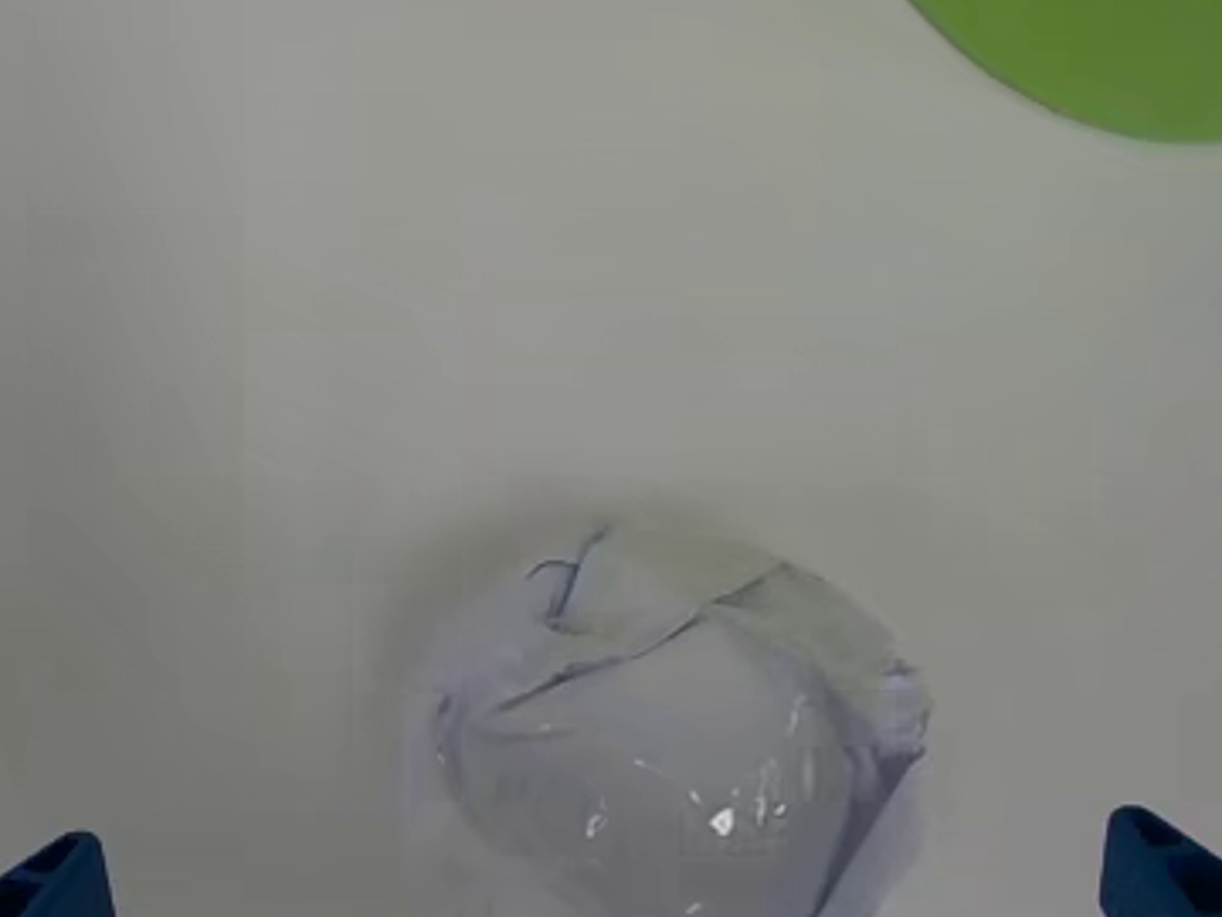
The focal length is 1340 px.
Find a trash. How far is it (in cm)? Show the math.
Location: (717, 765)
Endpoints: (494, 592), (876, 902)
Span in the image = sqrt((876 - 494)**2 + (902 - 592)**2) = 492 px
True span ~ 7.2 cm
Distance from the camera = focal length * true span / span in the image = 1340 * 7.2 / 492 = 19.6 cm
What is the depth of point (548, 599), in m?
0.195
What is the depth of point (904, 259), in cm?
28.4
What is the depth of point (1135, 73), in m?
0.284
